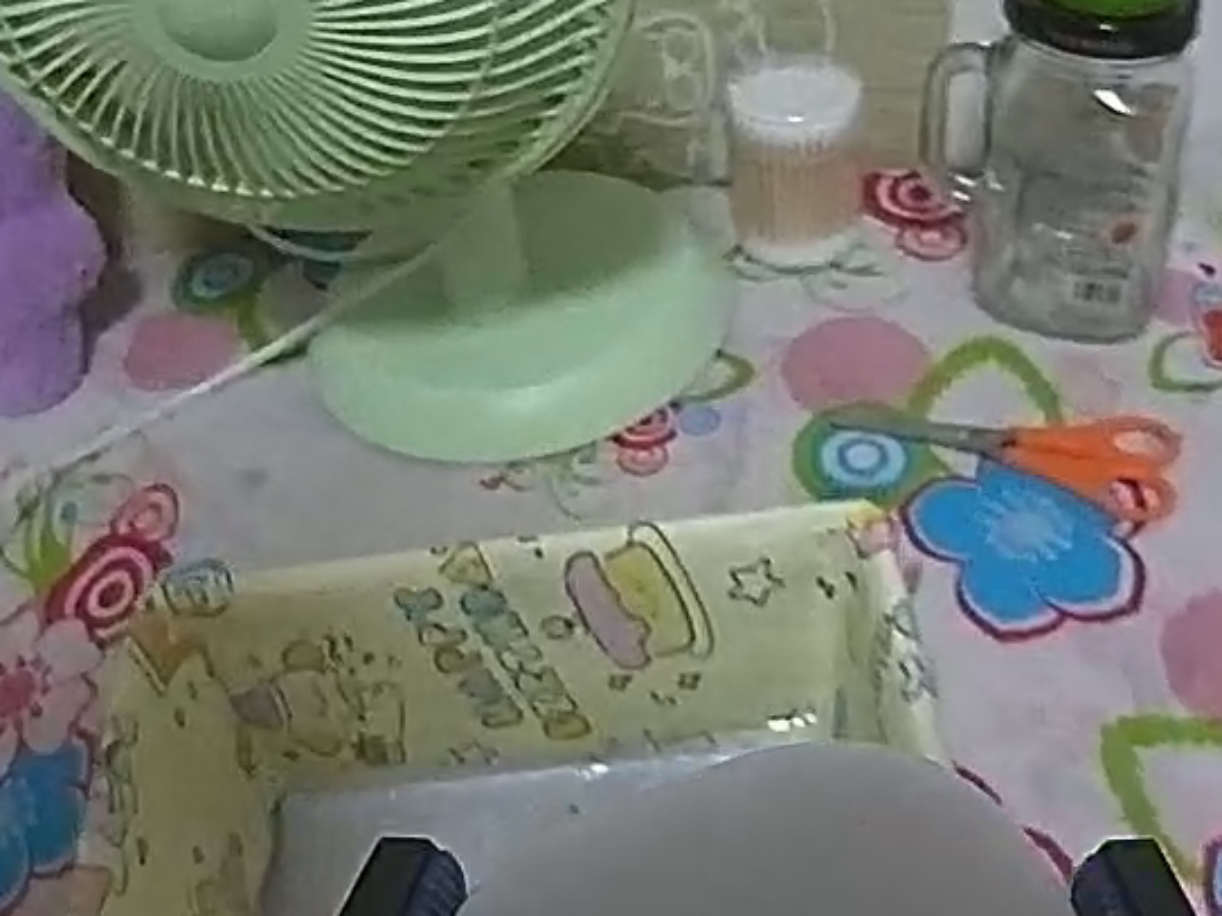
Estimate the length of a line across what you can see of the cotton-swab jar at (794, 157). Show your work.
Actual span ≈ 8.6 cm
Opposite edges: (794, 57), (794, 262)
Span in the image = 262 − 57 = 205 px
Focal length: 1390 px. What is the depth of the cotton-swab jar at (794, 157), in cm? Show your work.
Depth = focal length × actual span / span in the image = 1390 × 8.6 / 205 = 58.3 cm
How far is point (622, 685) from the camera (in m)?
0.374
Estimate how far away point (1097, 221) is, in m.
0.491
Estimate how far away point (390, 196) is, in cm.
41.0
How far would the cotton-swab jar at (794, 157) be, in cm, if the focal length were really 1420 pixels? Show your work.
Depth = focal length × actual span / span in the image = 1420 × 8.6 / 205 = 59.6 cm
